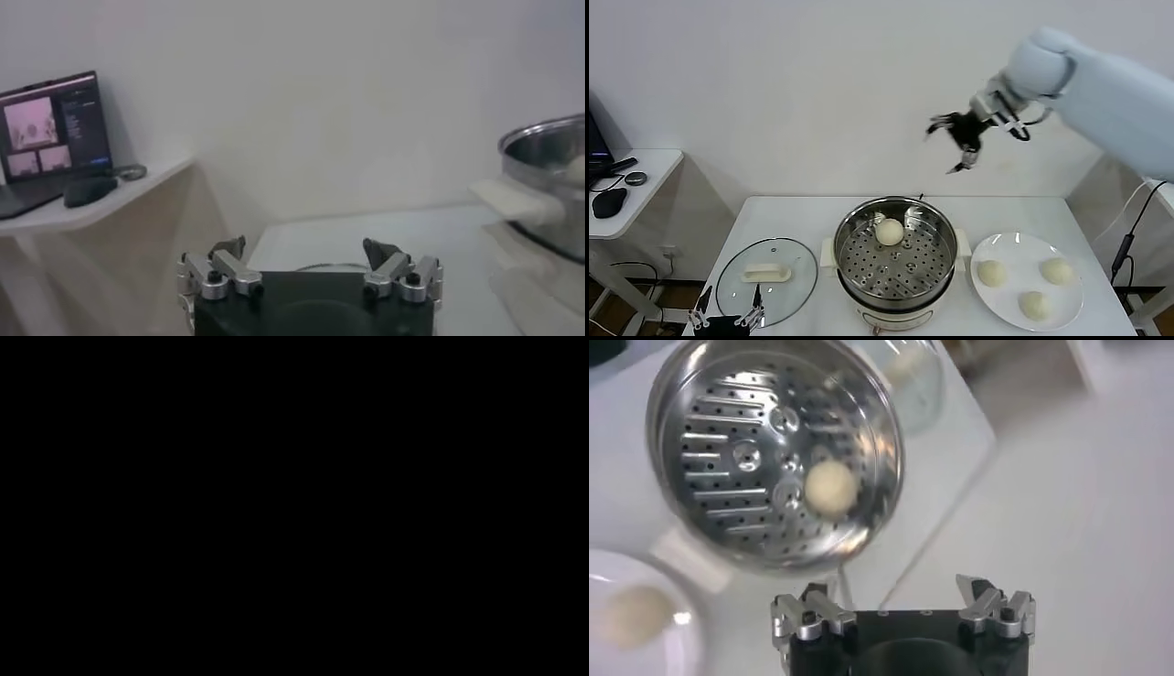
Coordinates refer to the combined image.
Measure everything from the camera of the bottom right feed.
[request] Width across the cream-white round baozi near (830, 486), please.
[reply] Around 2.9 in
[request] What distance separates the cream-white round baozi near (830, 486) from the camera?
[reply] Around 15.9 in
